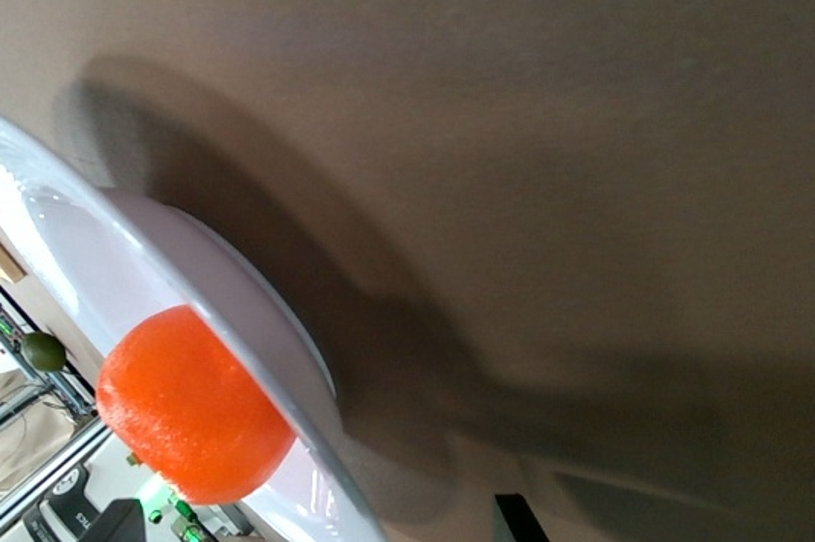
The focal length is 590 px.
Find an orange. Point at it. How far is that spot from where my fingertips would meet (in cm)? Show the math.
Where the fingertips would meet: pixel (321, 504), depth ≈ 16.4 cm
Orange: pixel (175, 395), depth ≈ 18.1 cm
Ahead = object depth − fingertip depth = 18.1 − 16.4 = 1.7 cm
Right of the fingertips ≈ -4.6 cm
Down from the fingertips ≈ -2.7 cm
Total distance = √(ahead² + right² + down²) = √(1.7² + (-4.6)² + (-2.7)²) = 5.6 cm
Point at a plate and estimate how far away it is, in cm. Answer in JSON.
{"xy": [67, 238], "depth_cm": 23.1}
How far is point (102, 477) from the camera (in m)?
0.713
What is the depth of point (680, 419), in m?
0.102
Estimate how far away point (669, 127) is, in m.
0.071
